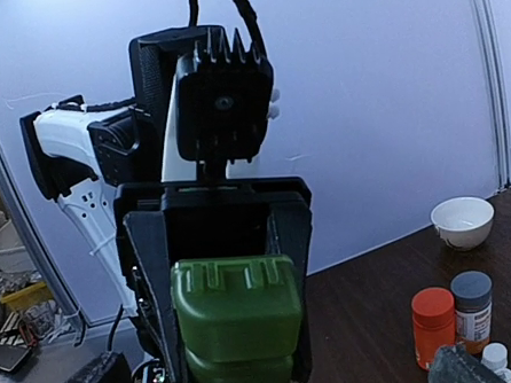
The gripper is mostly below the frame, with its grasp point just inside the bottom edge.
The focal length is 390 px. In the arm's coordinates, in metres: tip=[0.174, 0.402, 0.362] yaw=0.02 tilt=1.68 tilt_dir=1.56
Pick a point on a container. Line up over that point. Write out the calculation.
Container: at (433, 304)
Spot straight below the gripper: below the picture
Error right in the picture: about 0.120 m
Error up in the picture: about 0.273 m
Picture right, in the arm's axes = (cos(yaw), sin(yaw)) = (cos(0.02), sin(0.02)) = (1.000, 0.020)
Picture up, in the arm's axes = (-sin(yaw), cos(yaw)) = (-0.020, 1.000)
Move = error right * picture right + error up * picture up = 0.120 * (1.000, 0.020) + 0.273 * (-0.020, 1.000) = (0.115, 0.275) m
Target = tip + move = (0.174, 0.402) + (0.115, 0.275) = (0.289, 0.677) m
Length of the move = sqrt(0.115^2 + 0.275^2) = 0.298 m
Lined up to begin with (within 0.02 m)? 0.298 >= 0.02, so no
